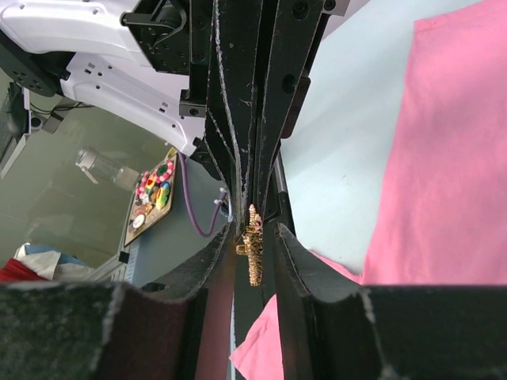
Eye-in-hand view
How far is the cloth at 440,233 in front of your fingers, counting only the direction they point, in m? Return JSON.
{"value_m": 0.083}
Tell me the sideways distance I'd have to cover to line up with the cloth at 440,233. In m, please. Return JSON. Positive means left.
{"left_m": -0.188}
